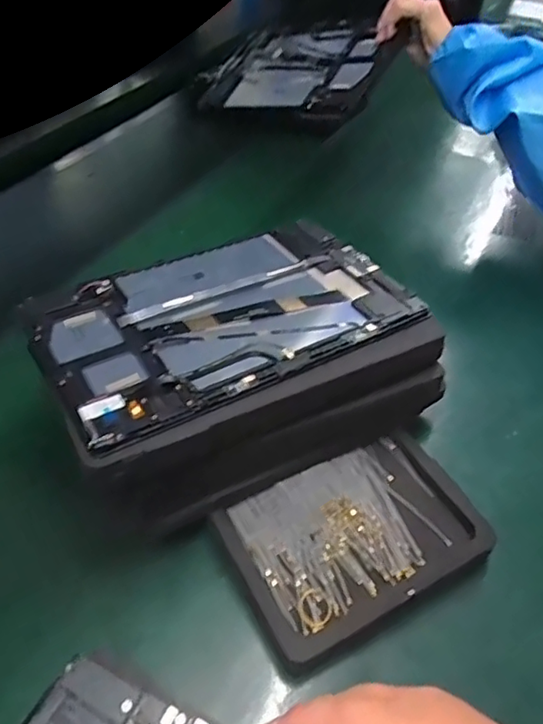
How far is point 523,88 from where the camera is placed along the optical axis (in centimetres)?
54.4

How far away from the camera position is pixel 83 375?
0.339m

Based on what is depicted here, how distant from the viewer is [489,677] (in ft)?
1.058

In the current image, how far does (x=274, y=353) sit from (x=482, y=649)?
0.210 metres

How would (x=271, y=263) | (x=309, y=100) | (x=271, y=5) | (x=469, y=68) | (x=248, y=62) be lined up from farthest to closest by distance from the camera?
(x=271, y=5)
(x=248, y=62)
(x=309, y=100)
(x=469, y=68)
(x=271, y=263)

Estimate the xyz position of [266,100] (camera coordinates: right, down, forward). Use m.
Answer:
(-0.006, -0.307, 0.675)

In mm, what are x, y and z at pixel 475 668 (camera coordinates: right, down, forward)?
(115, 173, 325)

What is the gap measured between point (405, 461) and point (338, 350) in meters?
0.102

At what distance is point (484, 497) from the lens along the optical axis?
40.5cm

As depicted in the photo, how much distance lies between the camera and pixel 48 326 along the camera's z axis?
37.2 cm

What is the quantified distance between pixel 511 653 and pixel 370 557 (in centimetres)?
9.4

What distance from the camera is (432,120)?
0.794m

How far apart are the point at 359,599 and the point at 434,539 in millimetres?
67

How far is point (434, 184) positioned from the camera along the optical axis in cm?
84.8

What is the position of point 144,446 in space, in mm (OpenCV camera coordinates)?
(-67, 44, 303)

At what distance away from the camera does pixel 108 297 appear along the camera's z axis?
1.288ft

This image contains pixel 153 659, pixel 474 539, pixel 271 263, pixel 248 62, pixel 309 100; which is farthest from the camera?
pixel 248 62

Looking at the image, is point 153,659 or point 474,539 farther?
point 474,539

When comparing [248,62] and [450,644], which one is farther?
[248,62]

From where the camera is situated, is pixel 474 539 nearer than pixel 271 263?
Yes

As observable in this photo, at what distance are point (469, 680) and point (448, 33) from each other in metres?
0.604

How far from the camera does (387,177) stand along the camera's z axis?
0.841 meters

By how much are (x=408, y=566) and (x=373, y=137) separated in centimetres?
63.6
